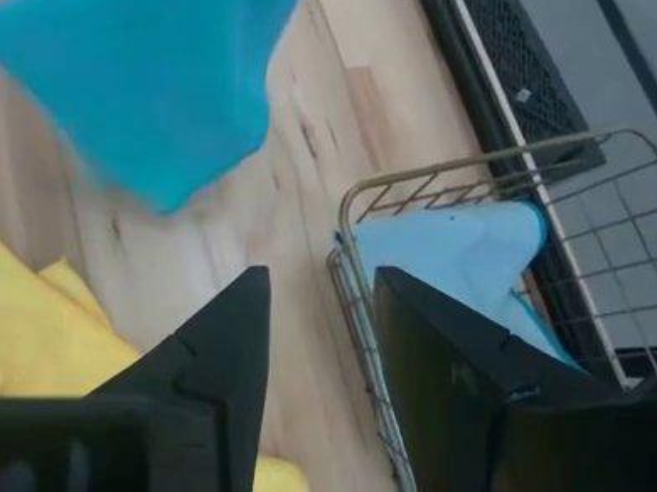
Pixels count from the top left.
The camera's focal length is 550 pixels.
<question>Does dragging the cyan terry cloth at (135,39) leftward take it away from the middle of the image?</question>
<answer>Yes.</answer>
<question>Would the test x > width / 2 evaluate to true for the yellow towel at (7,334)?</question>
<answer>No.</answer>
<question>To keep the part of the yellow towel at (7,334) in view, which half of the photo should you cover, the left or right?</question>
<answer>Right.</answer>
